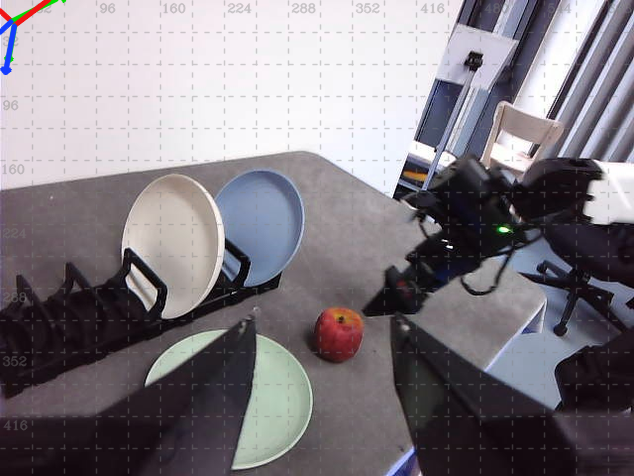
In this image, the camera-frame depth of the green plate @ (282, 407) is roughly 56.8 cm.
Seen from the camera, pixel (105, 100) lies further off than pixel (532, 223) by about 35.4 cm.
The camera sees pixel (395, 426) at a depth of 59.1 cm.
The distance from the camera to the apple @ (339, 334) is 62.7 cm.
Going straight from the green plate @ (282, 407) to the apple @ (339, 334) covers 12.2 cm.
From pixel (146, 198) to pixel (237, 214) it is 15.0 cm.
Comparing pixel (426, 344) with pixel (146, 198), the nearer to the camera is pixel (426, 344).
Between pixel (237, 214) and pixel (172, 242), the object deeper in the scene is pixel (237, 214).
